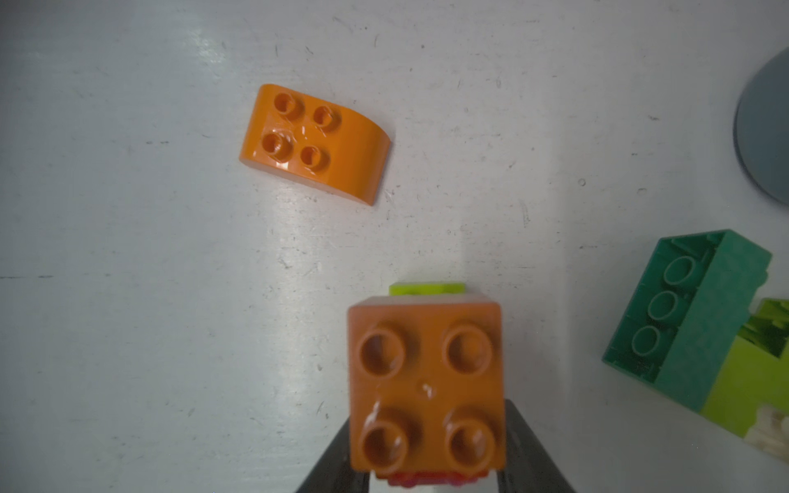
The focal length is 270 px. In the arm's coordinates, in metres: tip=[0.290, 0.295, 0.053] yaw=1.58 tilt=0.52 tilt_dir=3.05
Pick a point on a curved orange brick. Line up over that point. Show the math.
Curved orange brick: at (315, 142)
Spot straight below the gripper: (417, 376)
Error right in the picture ≈ -0.045 m
Error up in the picture ≈ 0.097 m
Picture right, in the arm's axes = (cos(yaw), sin(yaw)) = (cos(1.58), sin(1.58)) = (-0.009, 1.000)
Picture up, in the arm's axes = (-sin(yaw), cos(yaw)) = (-1.000, -0.009)
Move = error right × picture right + error up × picture up = -0.045 × (-0.009, 1.000) + 0.097 × (-1.000, -0.009) = (-0.097, -0.046) m
New position = tip + move = (0.290, 0.295) + (-0.097, -0.046) = (0.193, 0.249) m
Distance to move = √((-0.097)² + (-0.046)²) = 0.107 m
Lined up already (within 0.02 m)? 0.107 ≥ 0.02, so no
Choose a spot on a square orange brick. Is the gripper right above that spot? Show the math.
Square orange brick: at (424, 374)
Spot straight below the gripper: (417, 376)
Error right in the picture ≈ -0.004 m
Error up in the picture ≈ 0.024 m
Picture right, in the arm's axes = (cos(yaw), sin(yaw)) = (cos(1.58), sin(1.58)) = (-0.009, 1.000)
Picture up, in the arm's axes = (-sin(yaw), cos(yaw)) = (-1.000, -0.009)
Move = error right × picture right + error up × picture up = -0.004 × (-0.009, 1.000) + 0.024 × (-1.000, -0.009) = (-0.024, -0.004) m
New position = tip + move = (0.290, 0.295) + (-0.024, -0.004) = (0.266, 0.291) m
Distance to move = √((-0.024)² + (-0.004)²) = 0.024 m
Lined up (within 0.02 m)? 0.024 ≥ 0.02, so no
